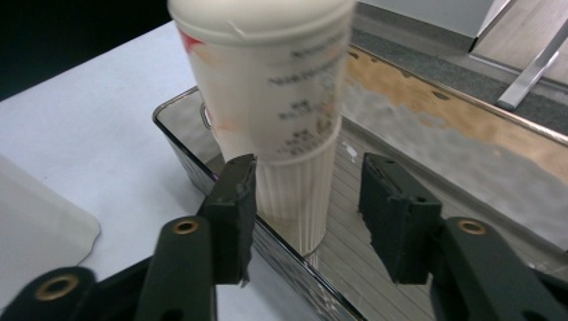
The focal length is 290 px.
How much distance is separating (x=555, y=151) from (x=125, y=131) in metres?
0.341

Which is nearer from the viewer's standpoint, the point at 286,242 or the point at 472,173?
the point at 286,242

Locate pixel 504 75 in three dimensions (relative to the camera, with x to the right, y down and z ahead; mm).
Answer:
(967, -371, 1265)

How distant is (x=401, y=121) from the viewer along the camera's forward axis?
0.238m

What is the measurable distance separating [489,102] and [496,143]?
4.052 feet

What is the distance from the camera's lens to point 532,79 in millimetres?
1190

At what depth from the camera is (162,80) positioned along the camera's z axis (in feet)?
1.118

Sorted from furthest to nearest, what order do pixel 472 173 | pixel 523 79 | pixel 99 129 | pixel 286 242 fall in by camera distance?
pixel 523 79 > pixel 99 129 > pixel 472 173 > pixel 286 242

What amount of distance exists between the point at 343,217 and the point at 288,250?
0.329 ft

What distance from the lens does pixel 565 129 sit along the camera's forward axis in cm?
106.4

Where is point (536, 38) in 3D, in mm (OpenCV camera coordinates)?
(1231, -595, 1409)

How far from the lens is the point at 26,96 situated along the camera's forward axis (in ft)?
1.102

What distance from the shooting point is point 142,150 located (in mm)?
276

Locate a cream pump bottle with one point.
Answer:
(273, 100)

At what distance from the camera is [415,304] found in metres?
0.183

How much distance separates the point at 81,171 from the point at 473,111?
32.0cm

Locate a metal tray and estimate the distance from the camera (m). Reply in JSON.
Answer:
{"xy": [417, 94], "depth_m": 0.210}

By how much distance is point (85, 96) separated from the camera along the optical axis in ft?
1.083

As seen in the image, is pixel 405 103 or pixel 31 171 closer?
pixel 405 103
